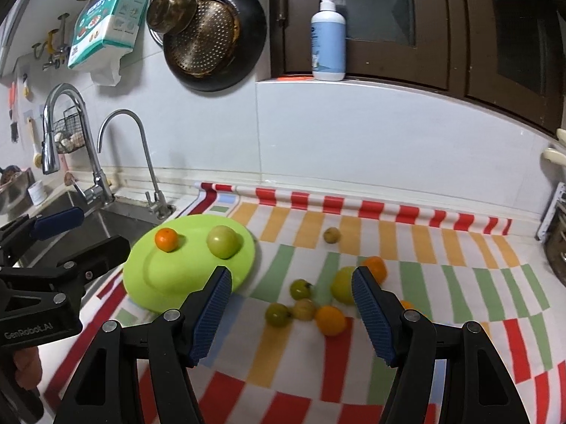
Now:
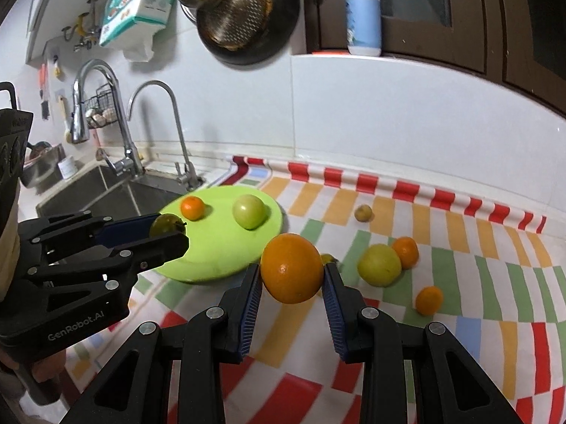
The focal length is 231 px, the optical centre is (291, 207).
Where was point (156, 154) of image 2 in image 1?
[124, 180]
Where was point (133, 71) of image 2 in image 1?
[100, 95]
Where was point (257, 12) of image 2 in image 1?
[224, 39]
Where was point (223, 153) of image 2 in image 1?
[191, 180]
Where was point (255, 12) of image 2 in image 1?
[221, 38]
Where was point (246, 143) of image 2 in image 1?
[213, 169]
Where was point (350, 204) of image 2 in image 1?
[318, 227]
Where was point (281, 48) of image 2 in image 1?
[246, 74]
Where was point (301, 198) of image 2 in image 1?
[271, 223]
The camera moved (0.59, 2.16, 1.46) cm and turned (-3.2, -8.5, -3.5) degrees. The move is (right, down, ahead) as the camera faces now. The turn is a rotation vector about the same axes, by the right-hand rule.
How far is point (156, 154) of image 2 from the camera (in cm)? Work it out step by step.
Same point in image 1: (124, 180)
Lens distortion: too large to triangulate
Depth ≈ 63.2 cm
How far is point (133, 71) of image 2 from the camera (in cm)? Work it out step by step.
Same point in image 1: (100, 95)
Lens distortion: too large to triangulate
Depth ≈ 50.1 cm
